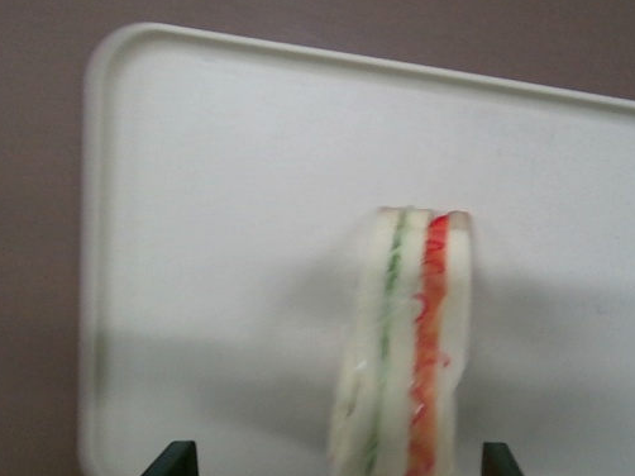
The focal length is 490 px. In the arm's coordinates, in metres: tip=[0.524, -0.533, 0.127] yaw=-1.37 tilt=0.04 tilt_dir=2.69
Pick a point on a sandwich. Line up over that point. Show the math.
Sandwich: at (405, 369)
Spot straight below the gripper: (356, 377)
Error right in the image ≈ 0.022 m
Error up in the image ≈ 0.005 m
Image right, in the arm's axes = (cos(yaw), sin(yaw)) = (cos(-1.37), sin(-1.37)) = (0.199, -0.980)
Image up, in the arm's axes = (-sin(yaw), cos(yaw)) = (0.980, 0.199)
Move = error right * image right + error up * image up = 0.022 * (0.199, -0.980) + 0.005 * (0.980, 0.199) = (0.009, -0.021) m
New position = tip + move = (0.524, -0.533) + (0.009, -0.021) = (0.533, -0.554) m
Length of the move = sqrt(0.009^2 + (-0.021)^2) = 0.023 m
Lined up before moving (within 0.02 m)? 0.023 >= 0.02, so no
